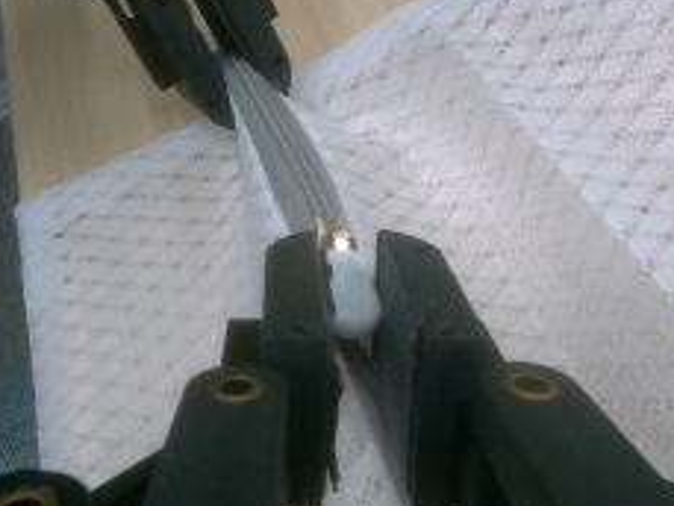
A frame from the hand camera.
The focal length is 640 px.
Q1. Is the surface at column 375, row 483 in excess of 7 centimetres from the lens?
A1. Yes.

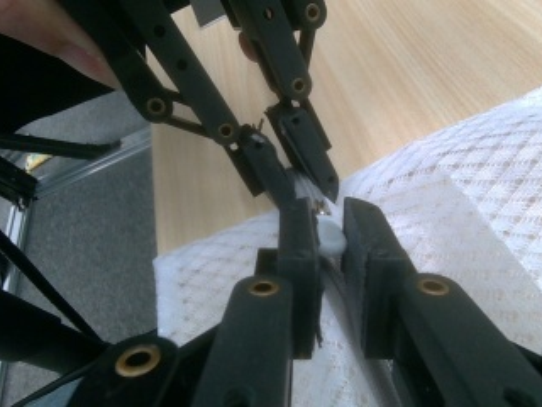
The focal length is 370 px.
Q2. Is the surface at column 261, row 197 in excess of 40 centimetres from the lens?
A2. No.

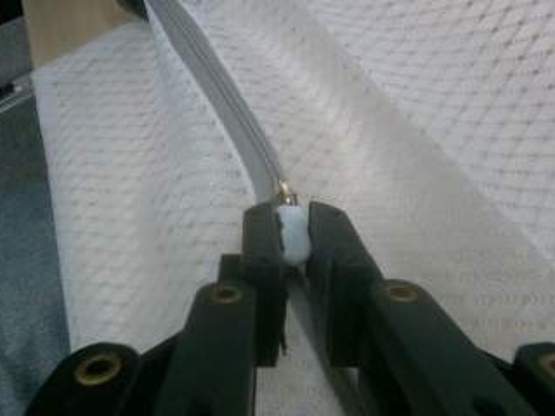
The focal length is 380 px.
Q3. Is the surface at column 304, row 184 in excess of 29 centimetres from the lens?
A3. No.

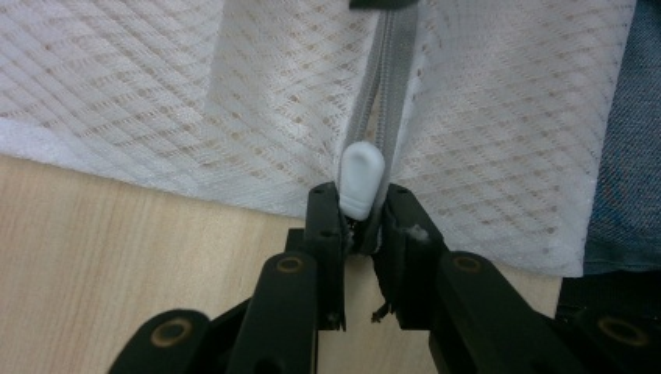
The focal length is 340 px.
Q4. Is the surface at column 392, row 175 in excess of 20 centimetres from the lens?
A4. No.

